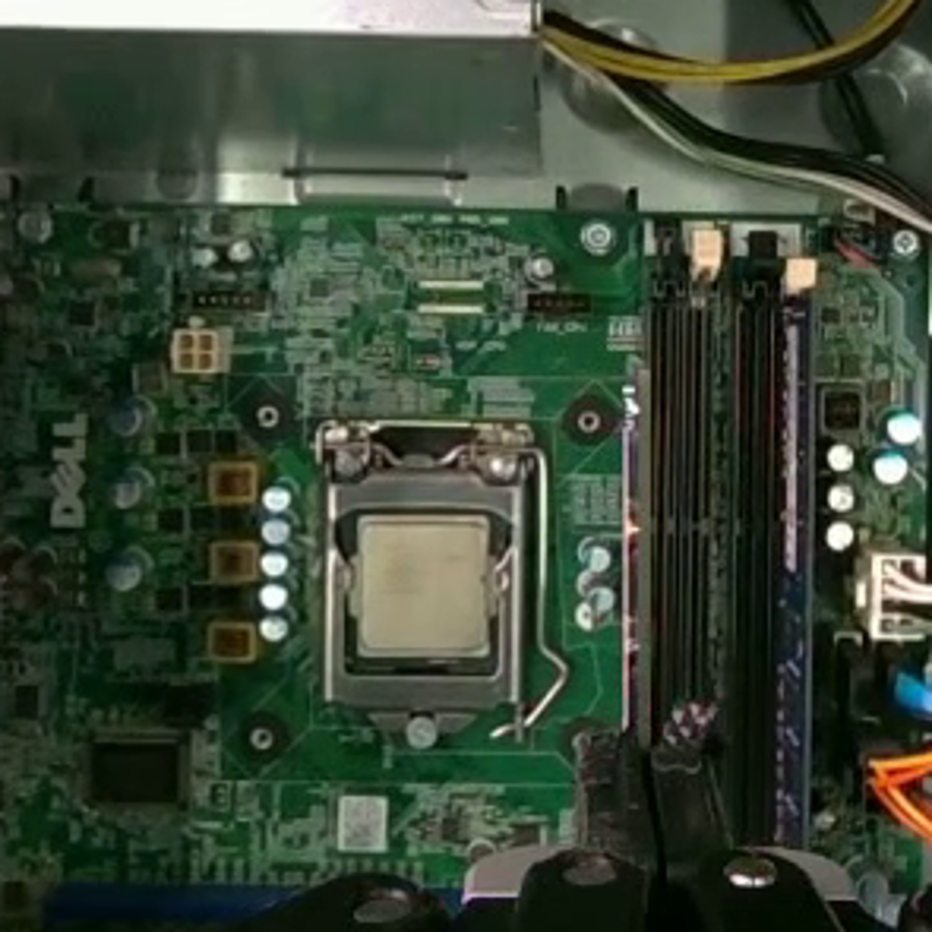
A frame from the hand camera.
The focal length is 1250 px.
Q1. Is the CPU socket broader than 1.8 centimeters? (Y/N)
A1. Y

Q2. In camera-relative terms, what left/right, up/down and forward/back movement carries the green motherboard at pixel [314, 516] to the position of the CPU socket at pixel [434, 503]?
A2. 2.8 centimeters right, then 0.4 centimeters up, then 0.4 centimeters back

